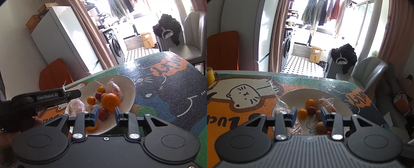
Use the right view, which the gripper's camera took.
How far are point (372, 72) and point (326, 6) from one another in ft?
5.680

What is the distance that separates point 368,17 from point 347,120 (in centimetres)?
192.1

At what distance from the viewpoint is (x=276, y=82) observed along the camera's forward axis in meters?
0.342

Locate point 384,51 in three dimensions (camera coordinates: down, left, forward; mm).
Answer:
(-511, -1100, 1005)

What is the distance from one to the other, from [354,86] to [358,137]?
17.62 inches

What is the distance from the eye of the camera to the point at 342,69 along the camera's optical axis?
1453 millimetres

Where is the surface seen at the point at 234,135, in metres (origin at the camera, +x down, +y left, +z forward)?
(0.037, 0.056, 0.048)

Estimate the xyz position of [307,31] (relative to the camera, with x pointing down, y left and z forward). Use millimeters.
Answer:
(-1554, 30, 2411)

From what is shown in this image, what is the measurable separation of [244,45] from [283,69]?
127.3 cm

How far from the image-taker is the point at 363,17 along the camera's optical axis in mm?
1260

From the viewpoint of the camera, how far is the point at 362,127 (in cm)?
6.5

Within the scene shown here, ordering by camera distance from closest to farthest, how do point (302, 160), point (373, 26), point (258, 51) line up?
point (302, 160) → point (258, 51) → point (373, 26)

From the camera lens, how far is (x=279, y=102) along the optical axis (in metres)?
0.210

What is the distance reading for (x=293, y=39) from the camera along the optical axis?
2.174m

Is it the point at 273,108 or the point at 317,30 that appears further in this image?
the point at 317,30

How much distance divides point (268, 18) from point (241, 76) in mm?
722

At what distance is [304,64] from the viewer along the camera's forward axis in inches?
94.45

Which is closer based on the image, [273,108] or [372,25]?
[273,108]

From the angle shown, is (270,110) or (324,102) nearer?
(270,110)

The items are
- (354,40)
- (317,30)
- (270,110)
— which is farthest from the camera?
(317,30)

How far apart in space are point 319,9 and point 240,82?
2181 mm

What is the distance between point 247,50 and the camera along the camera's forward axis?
2.289 feet

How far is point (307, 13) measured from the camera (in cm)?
165.2
